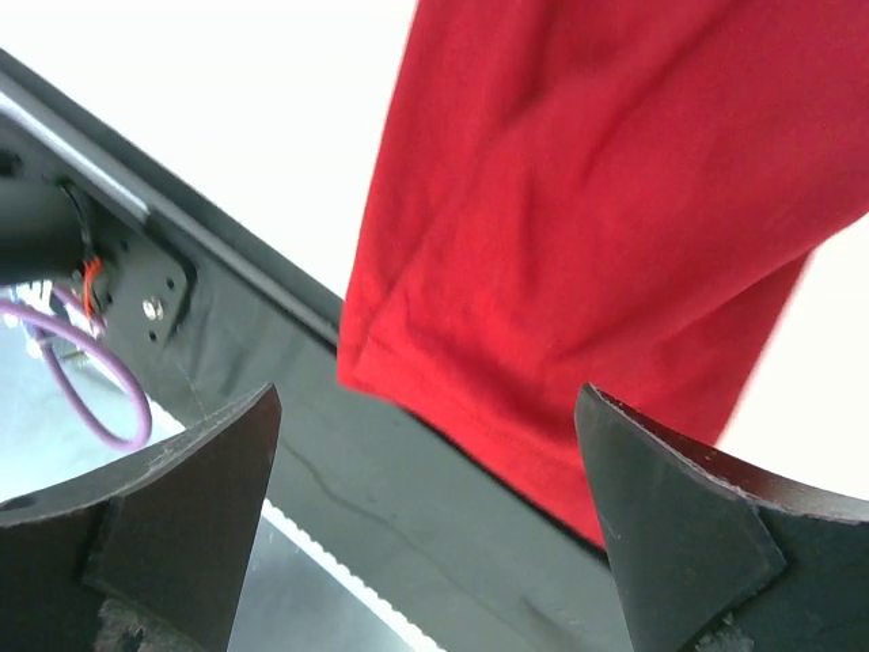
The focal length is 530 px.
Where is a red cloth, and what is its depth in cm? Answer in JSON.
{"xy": [611, 182], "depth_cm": 21.4}
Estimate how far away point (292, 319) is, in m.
0.301
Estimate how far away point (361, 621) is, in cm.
33.2
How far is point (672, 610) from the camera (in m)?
0.092
